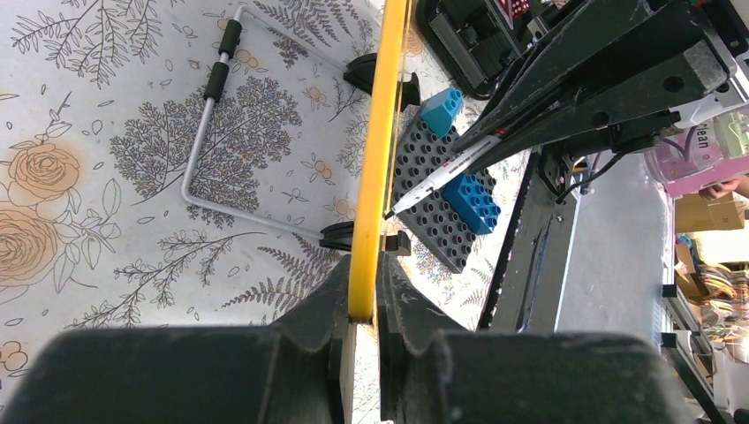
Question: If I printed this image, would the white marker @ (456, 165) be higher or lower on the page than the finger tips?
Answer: In the image, the white marker @ (456, 165) appears higher than the finger tips.

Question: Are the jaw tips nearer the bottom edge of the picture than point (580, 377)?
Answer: No.

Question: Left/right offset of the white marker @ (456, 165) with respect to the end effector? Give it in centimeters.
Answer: Around 5.0 centimeters right.

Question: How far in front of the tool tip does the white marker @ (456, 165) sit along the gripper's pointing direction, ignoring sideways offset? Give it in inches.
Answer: The white marker @ (456, 165) is 3.4 inches ahead.

